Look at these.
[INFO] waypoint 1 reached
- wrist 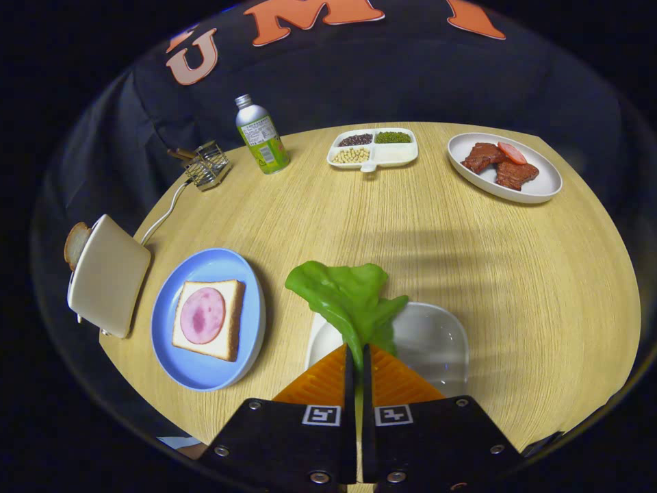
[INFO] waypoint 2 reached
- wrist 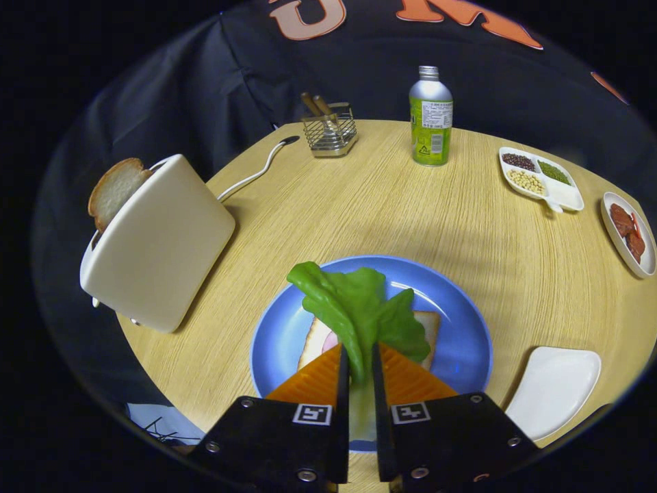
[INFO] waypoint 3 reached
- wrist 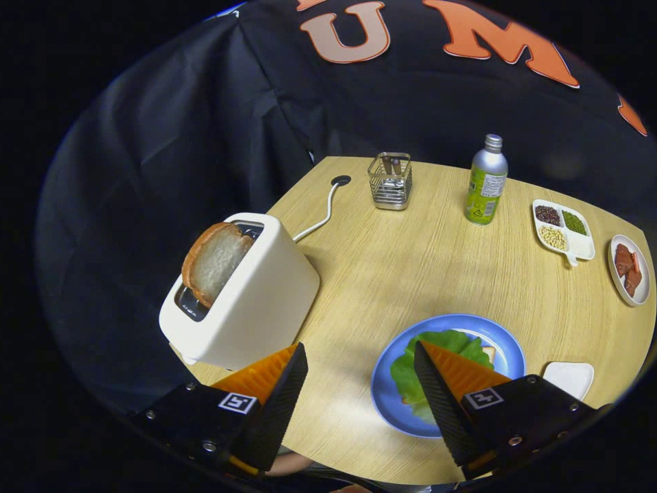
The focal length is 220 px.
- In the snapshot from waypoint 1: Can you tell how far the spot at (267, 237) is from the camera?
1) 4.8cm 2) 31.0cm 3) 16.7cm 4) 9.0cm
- 2) 31.0cm
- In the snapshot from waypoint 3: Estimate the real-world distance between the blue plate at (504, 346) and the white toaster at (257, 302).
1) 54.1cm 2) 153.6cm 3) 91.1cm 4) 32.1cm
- 4) 32.1cm
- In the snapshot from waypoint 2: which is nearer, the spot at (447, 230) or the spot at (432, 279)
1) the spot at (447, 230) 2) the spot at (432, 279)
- 2) the spot at (432, 279)
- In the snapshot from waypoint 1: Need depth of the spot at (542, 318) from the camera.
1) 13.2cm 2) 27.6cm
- 1) 13.2cm
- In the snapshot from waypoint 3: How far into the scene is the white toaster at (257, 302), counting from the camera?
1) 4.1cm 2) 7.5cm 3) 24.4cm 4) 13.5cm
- 3) 24.4cm
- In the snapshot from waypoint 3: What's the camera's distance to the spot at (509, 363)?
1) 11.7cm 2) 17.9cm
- 2) 17.9cm
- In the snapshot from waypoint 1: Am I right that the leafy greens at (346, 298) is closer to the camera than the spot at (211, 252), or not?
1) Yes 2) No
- 1) Yes
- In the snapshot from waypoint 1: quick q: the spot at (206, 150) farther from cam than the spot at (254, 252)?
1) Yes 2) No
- 1) Yes
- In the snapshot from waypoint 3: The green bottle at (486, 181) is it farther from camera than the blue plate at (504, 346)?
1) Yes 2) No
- 1) Yes
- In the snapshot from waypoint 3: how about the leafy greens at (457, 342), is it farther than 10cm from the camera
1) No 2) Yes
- 2) Yes
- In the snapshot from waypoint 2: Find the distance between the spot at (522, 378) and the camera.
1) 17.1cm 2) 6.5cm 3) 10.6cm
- 3) 10.6cm
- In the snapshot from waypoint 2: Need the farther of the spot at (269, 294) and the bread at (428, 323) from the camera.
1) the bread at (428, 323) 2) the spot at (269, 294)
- 2) the spot at (269, 294)
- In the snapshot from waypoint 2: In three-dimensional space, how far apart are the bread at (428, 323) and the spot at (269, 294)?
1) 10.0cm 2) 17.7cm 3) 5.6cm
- 2) 17.7cm
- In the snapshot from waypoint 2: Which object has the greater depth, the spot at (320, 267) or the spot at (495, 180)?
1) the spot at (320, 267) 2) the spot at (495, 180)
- 2) the spot at (495, 180)
